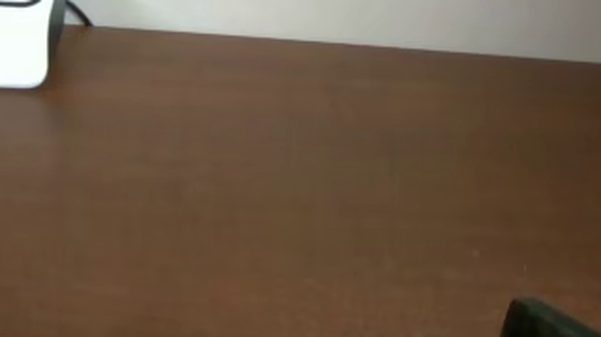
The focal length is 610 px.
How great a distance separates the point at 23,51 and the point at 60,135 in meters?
0.08

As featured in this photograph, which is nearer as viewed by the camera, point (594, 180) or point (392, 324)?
point (392, 324)

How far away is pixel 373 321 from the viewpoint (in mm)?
335

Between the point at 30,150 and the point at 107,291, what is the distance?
14.2 centimetres

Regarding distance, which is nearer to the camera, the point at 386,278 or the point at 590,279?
the point at 386,278

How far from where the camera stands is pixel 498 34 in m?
0.66

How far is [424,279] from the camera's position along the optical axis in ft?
1.21

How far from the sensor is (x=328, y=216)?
0.40 m

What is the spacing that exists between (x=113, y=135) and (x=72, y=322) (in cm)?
17.2

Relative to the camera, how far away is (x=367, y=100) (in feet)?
1.78

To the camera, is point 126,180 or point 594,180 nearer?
point 126,180

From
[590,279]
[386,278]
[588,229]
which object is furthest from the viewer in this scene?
[588,229]

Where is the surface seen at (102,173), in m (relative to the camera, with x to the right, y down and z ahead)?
(-0.133, 0.004, 0.395)

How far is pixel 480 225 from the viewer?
0.42 m

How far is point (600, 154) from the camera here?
0.52m

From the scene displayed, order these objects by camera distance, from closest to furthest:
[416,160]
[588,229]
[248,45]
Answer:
[588,229] → [416,160] → [248,45]

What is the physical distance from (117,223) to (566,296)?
0.852 ft

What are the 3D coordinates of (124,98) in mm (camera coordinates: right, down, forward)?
(-144, -57, 481)

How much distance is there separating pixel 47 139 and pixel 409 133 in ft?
0.92

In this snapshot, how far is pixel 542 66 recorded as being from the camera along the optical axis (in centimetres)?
66.1

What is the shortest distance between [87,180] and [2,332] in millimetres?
126

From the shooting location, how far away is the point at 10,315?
291 mm

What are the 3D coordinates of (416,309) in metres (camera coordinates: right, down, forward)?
(0.060, 0.074, 0.347)
